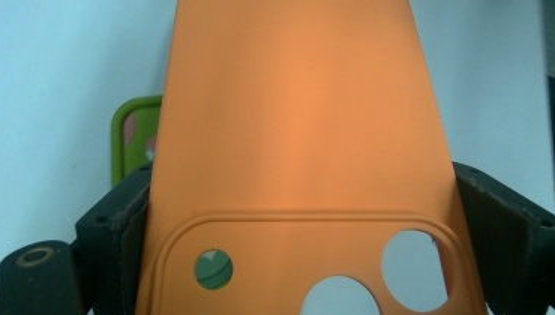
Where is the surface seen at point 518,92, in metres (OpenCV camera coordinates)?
(0.149, -0.040, 0.201)

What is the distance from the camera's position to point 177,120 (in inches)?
2.97

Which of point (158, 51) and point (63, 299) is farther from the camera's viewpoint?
point (158, 51)

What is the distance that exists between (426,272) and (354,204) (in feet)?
0.392

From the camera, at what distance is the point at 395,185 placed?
73 mm

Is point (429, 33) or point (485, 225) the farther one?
point (429, 33)

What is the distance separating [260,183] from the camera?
70mm

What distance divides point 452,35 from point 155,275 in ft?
0.740

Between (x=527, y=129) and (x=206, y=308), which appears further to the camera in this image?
(x=527, y=129)

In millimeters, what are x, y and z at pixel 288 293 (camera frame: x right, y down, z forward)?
(2, 26, 62)

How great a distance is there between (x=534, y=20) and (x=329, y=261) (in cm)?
25.2

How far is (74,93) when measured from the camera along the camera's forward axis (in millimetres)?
177

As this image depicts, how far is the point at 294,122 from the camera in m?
0.077

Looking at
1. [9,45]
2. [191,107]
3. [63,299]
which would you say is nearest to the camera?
[63,299]

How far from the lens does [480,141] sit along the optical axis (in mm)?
188

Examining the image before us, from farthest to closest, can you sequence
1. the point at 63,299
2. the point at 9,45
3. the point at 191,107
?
the point at 9,45 > the point at 191,107 > the point at 63,299

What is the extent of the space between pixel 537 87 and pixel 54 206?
0.284 metres

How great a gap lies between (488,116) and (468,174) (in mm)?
148

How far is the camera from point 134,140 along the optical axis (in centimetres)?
15.9

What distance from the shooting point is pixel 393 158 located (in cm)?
7.6

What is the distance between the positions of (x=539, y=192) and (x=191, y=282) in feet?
0.664

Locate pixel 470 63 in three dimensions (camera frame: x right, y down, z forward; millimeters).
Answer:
(121, -59, 205)

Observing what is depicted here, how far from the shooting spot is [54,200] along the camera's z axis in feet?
0.521
